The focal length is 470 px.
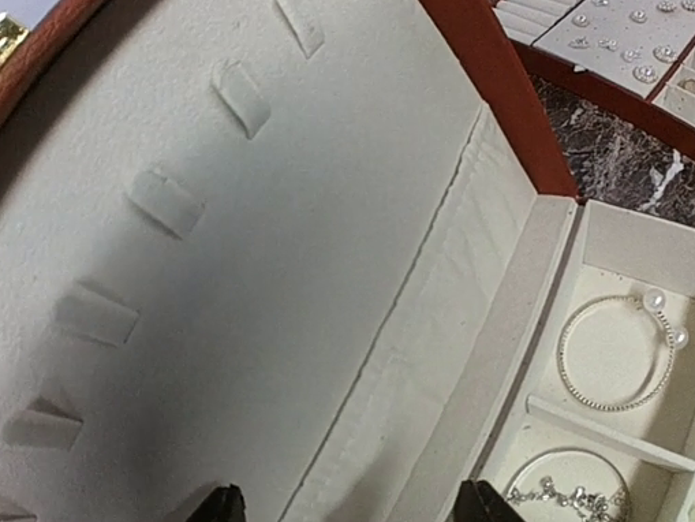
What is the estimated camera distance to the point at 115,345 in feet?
0.27

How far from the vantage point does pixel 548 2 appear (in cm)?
29.8

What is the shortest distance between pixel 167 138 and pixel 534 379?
0.17 metres

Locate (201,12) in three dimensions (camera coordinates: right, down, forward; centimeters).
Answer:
(-2.9, -5.0, 8.2)

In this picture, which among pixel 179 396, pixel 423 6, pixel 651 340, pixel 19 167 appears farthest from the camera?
pixel 651 340

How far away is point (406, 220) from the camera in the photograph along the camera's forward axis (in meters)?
0.14

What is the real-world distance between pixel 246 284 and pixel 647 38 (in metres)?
0.31

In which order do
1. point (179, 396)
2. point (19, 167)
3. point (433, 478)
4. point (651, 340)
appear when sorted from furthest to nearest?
point (651, 340), point (433, 478), point (179, 396), point (19, 167)

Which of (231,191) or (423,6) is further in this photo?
(423,6)

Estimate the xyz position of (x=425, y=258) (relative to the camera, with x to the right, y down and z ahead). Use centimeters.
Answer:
(2.4, -0.1, 14.4)

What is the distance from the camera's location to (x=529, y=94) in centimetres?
14.8

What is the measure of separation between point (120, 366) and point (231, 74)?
63 millimetres

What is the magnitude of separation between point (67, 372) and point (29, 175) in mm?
37

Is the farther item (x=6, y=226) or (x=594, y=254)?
(x=594, y=254)

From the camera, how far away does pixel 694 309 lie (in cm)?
18.6

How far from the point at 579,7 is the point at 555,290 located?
246 mm

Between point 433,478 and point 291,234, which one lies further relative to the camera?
point 433,478

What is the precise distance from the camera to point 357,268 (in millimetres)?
126

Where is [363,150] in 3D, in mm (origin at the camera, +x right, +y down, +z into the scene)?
(4, -29, 121)

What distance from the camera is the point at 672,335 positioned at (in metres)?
0.18

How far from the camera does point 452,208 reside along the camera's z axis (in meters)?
0.15

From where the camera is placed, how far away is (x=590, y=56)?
257 millimetres

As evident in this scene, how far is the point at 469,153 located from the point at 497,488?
15.1 centimetres
